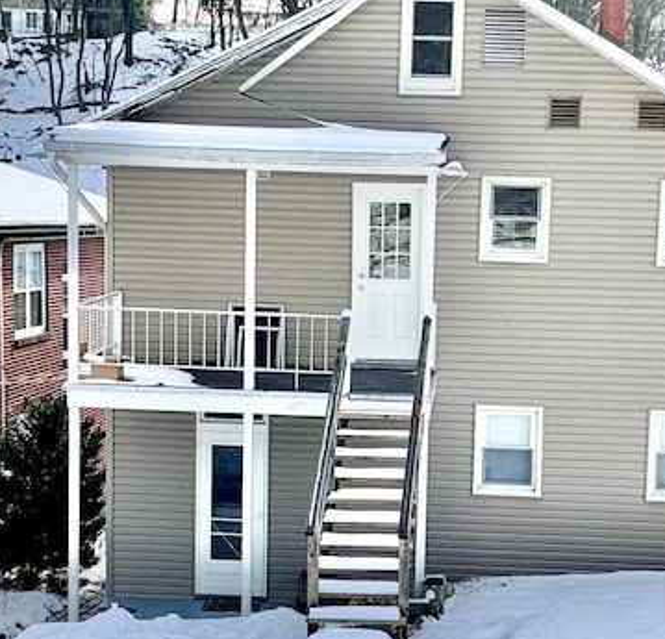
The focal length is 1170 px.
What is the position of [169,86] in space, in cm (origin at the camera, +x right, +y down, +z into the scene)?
(-210, -302, 1564)

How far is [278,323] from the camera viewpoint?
52.8 ft

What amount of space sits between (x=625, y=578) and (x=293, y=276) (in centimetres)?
603

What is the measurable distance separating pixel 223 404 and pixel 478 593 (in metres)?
4.12

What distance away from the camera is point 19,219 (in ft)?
66.7

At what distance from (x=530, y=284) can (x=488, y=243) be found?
80 cm

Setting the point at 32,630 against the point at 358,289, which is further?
the point at 358,289

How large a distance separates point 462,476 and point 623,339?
288 cm

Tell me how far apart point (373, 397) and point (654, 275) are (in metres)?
4.25

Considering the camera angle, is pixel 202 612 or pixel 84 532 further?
pixel 84 532

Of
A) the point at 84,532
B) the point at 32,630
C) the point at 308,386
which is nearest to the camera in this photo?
the point at 32,630

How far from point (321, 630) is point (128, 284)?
6.16 metres

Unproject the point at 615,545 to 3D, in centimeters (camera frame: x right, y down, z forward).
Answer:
(388, 309, 1563)

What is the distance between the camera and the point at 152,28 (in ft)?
215

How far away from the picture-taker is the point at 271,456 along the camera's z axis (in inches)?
626

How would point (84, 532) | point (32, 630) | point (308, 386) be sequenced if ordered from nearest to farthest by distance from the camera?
point (32, 630), point (308, 386), point (84, 532)

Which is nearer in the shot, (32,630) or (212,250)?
(32,630)

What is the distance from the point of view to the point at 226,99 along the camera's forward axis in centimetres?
1612

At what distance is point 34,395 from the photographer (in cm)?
2241

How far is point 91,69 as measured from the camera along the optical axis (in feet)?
192

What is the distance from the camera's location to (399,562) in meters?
12.4

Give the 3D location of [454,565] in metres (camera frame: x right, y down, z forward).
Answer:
(1.68, 3.39, 15.85)

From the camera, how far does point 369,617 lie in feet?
39.8
